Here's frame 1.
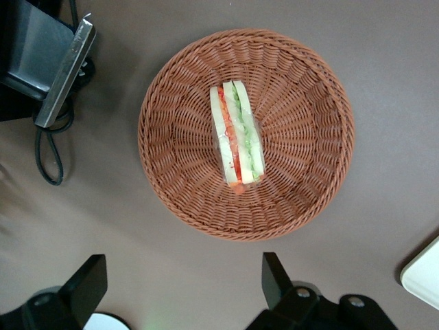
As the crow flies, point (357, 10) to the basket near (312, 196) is 25.5 centimetres.
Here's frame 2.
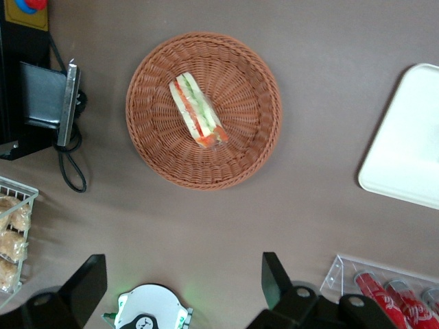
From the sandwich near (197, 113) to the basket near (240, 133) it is 12.7 centimetres.
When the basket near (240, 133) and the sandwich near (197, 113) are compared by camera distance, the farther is the basket.
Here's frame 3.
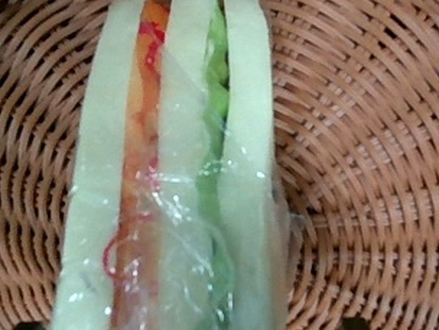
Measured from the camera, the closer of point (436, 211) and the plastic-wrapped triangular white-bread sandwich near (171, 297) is the plastic-wrapped triangular white-bread sandwich near (171, 297).
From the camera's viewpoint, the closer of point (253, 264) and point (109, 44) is point (253, 264).
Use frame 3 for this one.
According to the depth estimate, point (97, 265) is 12.7 centimetres from the camera.
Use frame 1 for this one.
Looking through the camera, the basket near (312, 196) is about 38.6 centimetres away.
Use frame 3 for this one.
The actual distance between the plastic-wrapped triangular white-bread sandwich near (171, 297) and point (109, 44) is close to 7.5 centimetres.
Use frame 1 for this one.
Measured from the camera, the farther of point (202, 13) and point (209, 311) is point (209, 311).
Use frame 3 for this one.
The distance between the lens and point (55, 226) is 21.3 centimetres.
